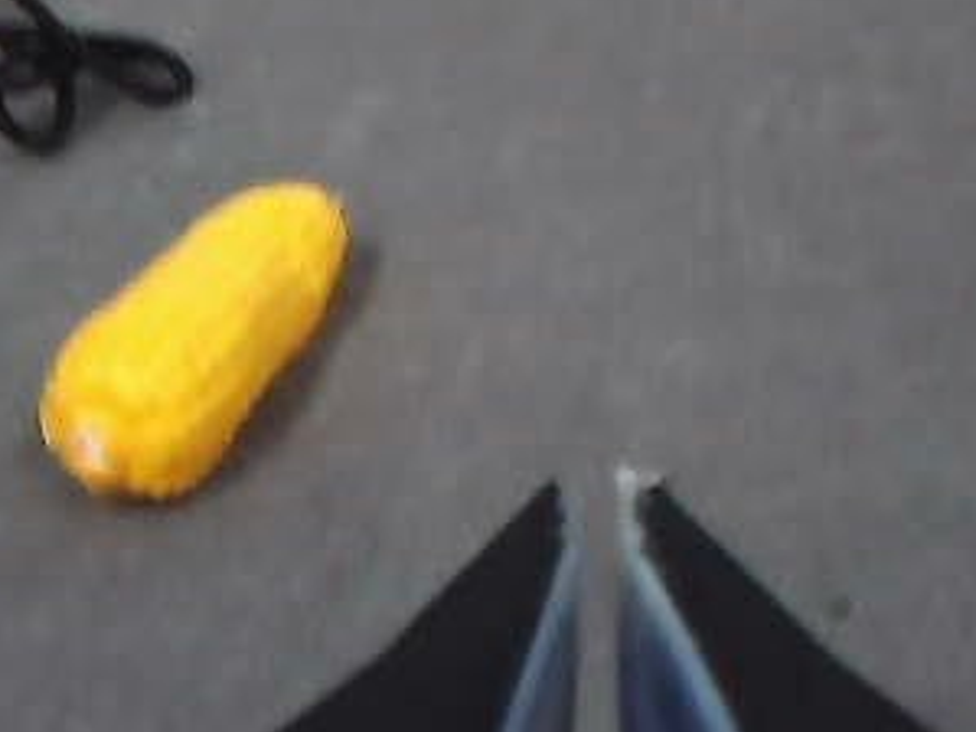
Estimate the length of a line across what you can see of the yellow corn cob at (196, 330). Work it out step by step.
True size ≈ 4.3 cm
Edge pixels: (132, 283), (266, 382)
Apparent size = sqrt((266 - 132)^2 + (382 - 283)^2) = 167 px
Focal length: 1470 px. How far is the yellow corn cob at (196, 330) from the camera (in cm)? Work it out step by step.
Distance = focal length * true size / apparent size = 1470 * 4.3 / 167 = 37.9 cm
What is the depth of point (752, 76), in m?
0.577
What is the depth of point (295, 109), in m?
0.585
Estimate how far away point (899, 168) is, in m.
0.498
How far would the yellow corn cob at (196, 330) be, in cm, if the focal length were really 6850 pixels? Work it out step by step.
Distance = focal length * true size / apparent size = 6850 * 4.3 / 167 = 176.4 cm
